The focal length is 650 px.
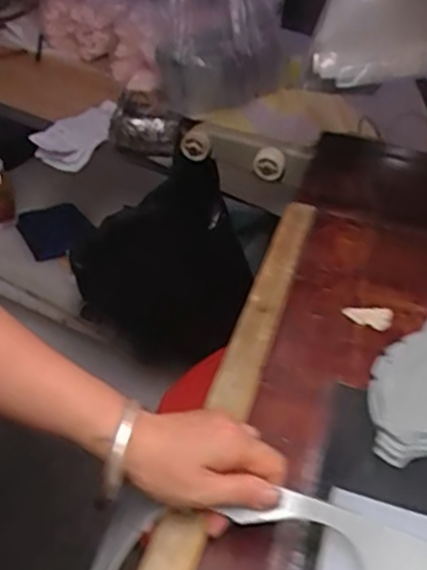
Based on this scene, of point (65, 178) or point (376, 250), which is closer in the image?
point (376, 250)

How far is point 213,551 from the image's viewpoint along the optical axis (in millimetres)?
461

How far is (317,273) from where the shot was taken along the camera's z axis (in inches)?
26.89

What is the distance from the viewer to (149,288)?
112.7 centimetres

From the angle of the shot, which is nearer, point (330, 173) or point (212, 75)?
point (330, 173)

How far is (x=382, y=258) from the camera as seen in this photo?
0.708 metres

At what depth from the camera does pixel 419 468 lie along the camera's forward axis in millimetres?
513

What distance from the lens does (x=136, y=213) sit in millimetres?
1070

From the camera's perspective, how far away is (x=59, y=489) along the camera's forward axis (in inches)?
51.48

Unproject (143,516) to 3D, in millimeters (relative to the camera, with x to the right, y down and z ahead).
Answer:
(-49, 161, 469)

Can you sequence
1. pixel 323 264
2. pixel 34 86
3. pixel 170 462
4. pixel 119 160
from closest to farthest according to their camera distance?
pixel 170 462
pixel 323 264
pixel 34 86
pixel 119 160

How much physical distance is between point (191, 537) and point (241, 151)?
0.588m

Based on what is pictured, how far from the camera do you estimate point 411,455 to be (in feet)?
1.698

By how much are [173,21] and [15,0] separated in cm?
45.5

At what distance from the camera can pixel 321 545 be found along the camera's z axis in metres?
0.443

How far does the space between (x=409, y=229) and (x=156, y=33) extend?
0.708 m

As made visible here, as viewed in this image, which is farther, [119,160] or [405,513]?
[119,160]

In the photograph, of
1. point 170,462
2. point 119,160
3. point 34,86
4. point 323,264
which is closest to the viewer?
point 170,462

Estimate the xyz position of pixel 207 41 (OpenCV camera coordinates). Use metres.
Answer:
(-0.011, -0.442, 1.147)

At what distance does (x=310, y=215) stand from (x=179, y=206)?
0.344 m

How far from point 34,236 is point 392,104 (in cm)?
86.3

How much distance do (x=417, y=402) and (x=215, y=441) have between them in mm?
202

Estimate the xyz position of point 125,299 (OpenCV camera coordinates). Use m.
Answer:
(-0.159, 0.024, 1.168)
